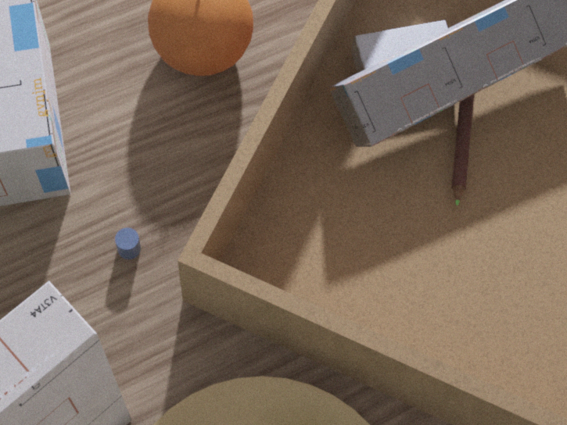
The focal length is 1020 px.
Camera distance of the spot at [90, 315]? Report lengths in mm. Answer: Approximately 671 millimeters.
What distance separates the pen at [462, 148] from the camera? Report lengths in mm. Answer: Approximately 720 millimeters.
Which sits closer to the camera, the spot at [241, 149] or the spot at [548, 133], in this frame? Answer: The spot at [241, 149].
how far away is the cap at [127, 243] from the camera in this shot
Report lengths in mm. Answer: Approximately 673 millimeters.
